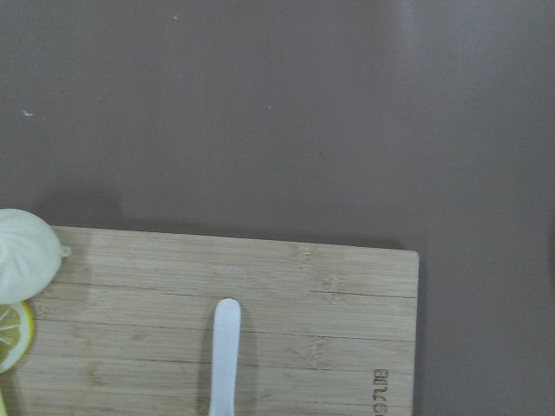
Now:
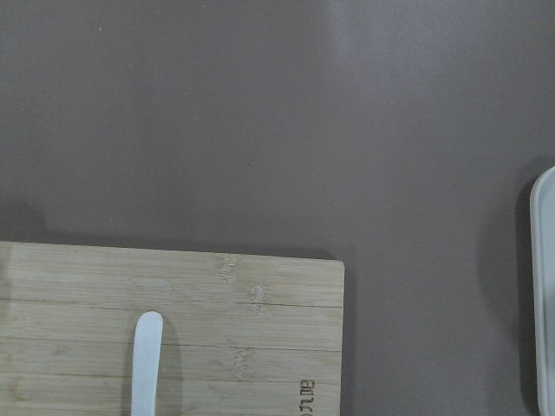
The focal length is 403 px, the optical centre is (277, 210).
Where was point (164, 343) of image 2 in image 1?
[240, 330]
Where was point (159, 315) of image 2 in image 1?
[236, 302]
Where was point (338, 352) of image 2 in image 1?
[412, 342]
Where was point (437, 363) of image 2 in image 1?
[507, 356]
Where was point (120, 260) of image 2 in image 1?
[197, 247]
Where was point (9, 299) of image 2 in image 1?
[89, 284]
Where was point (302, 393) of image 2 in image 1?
[375, 382]
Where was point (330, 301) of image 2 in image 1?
[405, 291]
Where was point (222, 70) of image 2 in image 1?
[293, 60]
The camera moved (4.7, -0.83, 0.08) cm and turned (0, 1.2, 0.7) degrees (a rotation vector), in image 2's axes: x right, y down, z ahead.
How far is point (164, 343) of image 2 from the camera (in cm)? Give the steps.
Same point in image 1: (240, 330)
Lens distortion: small
With the camera's turn undone = (240, 330) rotated by (0, -1.2, -0.7) degrees = (233, 331)
Parallax in x = 233 - 164 = 69 px
Pixels from centre = 233 - 277 = -44 px
Depth = (focal length × move right - pixels from centre × move ahead) / parallax = (403 × 4.7 - (-44) × 0.08) / 69 = (1894.1 - (-3.52)) / 69 = 1897.62 / 69 = 27.5 cm
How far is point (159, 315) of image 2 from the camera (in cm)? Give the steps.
Same point in image 1: (236, 302)
Lens distortion: small
With the camera's turn undone = (236, 302) rotated by (0, -1.2, -0.7) degrees = (229, 303)
Parallax in x = 229 - 159 = 70 px
Pixels from centre = 229 - 277 = -48 px
Depth = (focal length × move right - pixels from centre × move ahead) / parallax = (403 × 4.7 - (-48) × 0.08) / 70 = (1894.1 - (-3.84)) / 70 = 1897.94 / 70 = 27.1 cm
